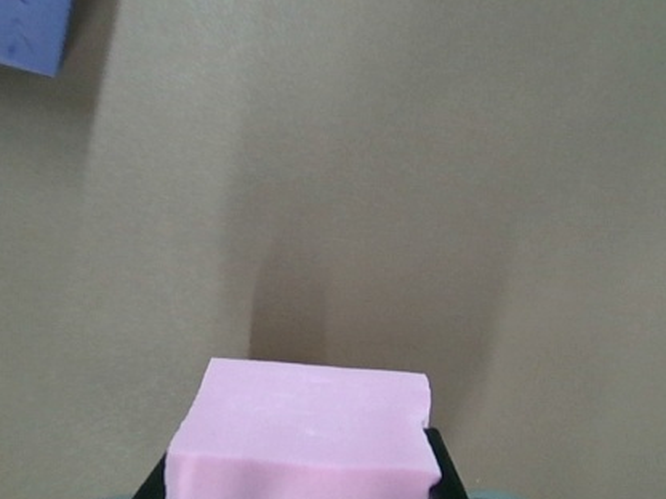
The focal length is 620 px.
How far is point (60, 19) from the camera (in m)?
0.186
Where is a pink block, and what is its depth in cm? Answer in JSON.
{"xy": [301, 472], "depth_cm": 12.3}
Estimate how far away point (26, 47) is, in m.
0.171
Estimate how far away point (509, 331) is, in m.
0.210
